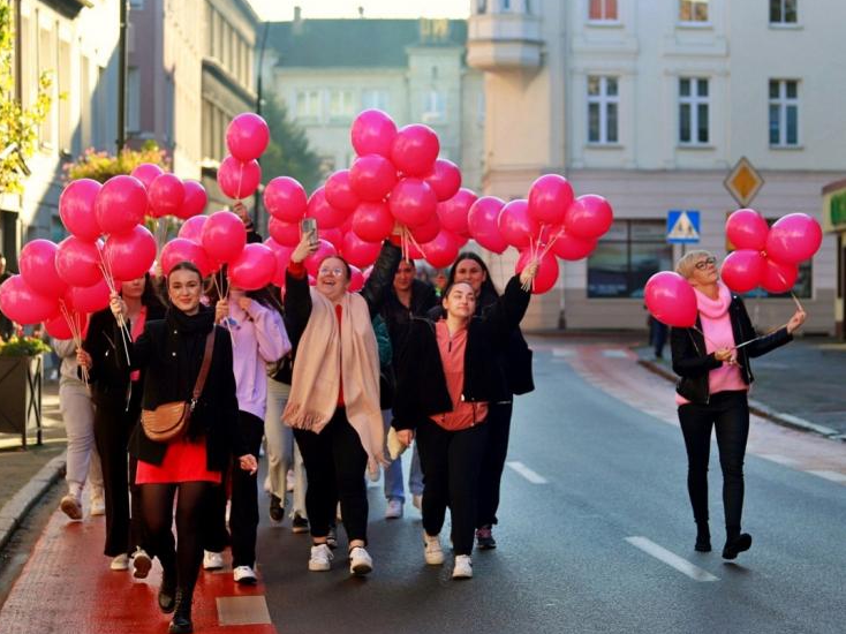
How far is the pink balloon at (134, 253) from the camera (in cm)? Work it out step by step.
Edges: (107, 261), (155, 240)
Real size ~ 27.0 cm
Apparent size = sqrt((155 - 107)**2 + (261 - 240)**2) = 52 px
Focal length ~ 1790 px
Depth = focal length * real size / apparent size = 1790 * 27.0 / 52 = 929.4 cm
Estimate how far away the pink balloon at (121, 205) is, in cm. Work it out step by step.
Edges: (120, 175), (120, 234)
Real size ~ 30.4 cm
Apparent size = 234 - 175 = 59 px
Depth = focal length * real size / apparent size = 1790 * 30.4 / 59 = 922.3 cm
